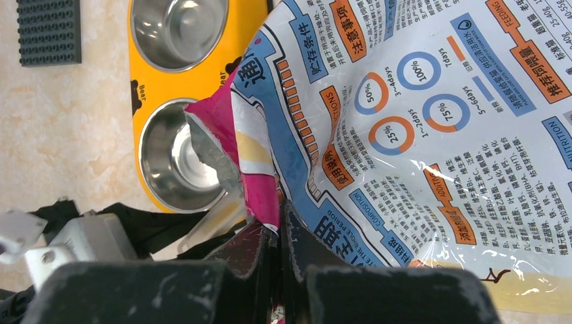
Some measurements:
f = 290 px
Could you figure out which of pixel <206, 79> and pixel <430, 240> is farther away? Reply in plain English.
Comparing how far pixel <206, 79> and pixel <430, 240> are from the camera, the farther is pixel <206, 79>.
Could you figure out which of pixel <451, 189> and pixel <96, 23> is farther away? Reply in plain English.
Comparing how far pixel <451, 189> and pixel <96, 23> are from the camera, the farther is pixel <96, 23>.
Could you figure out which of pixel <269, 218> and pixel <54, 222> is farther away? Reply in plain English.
Comparing how far pixel <269, 218> and pixel <54, 222> are from the camera, the farther is pixel <54, 222>.
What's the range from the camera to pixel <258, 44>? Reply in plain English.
The distance from the camera to pixel <258, 44> is 12.3 cm.
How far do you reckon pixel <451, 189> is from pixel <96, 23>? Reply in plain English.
Taking depth into account, pixel <451, 189> and pixel <96, 23> are 52.3 cm apart.
